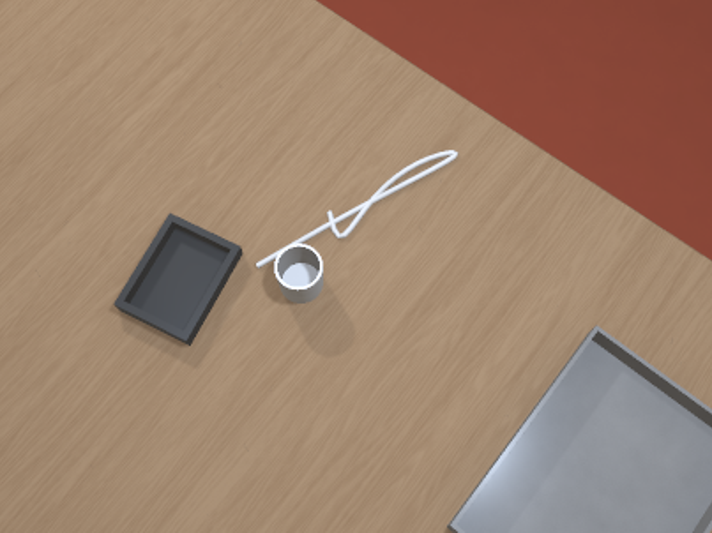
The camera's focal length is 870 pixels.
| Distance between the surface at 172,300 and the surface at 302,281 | 4.4 inches |
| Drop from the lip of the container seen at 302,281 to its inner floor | 1.5 inches |
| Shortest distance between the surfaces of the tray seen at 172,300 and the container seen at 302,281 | 1.5 inches |
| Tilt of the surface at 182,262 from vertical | 90 deg |
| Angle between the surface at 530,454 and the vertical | 90 deg |
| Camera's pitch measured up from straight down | 19 deg |
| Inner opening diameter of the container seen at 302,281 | 1.4 inches |
